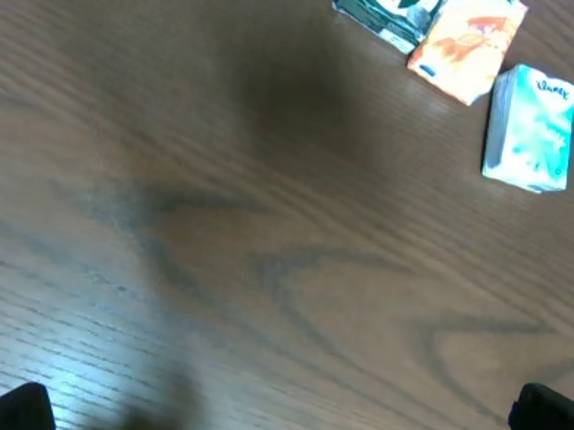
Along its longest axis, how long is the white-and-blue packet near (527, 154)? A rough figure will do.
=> ~3 inches.
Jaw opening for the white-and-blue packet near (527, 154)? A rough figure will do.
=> ~2 inches.
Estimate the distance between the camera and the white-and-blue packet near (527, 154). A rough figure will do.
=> ~12 inches.
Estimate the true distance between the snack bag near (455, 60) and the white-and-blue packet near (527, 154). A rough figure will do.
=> ~3 inches.
